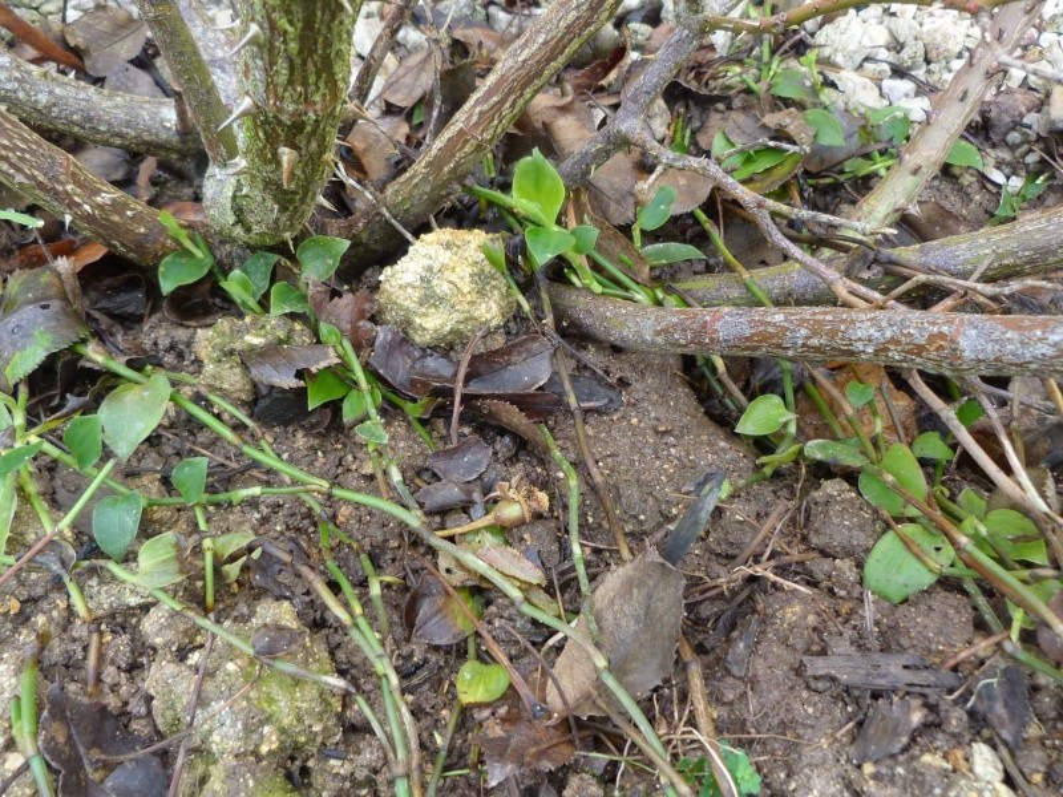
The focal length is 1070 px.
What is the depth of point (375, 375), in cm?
43.8
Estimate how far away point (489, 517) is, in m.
0.405
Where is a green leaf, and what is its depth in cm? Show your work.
Location: (904, 563)
Edge pixels: (865, 586), (944, 538)
Size in the image = √((944 − 865)² + (586 − 538)²) = 92 px
Physical size ≈ 3.4 cm
Distance from the camera = focal length × physical size ÷ size in the image = 1070 × 3.4 ÷ 92 = 39.5 cm
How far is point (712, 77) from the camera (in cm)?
54.4
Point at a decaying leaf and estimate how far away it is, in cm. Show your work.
Location: (625, 634)
Edge pixels: (572, 709), (671, 566)
Size in the image = √((671 − 572)² + (709 − 566)²) = 174 px
Physical size ≈ 6.2 cm
Distance from the camera = focal length × physical size ÷ size in the image = 1070 × 6.2 ÷ 174 = 38.1 cm
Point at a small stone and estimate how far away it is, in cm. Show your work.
Location: (444, 290)
Edge pixels: (379, 302), (504, 278)
Size in the image = √((504 − 379)² + (302 − 278)²) = 127 px
Physical size ≈ 5.3 cm
Distance from the camera = focal length × physical size ÷ size in the image = 1070 × 5.3 ÷ 127 = 44.7 cm
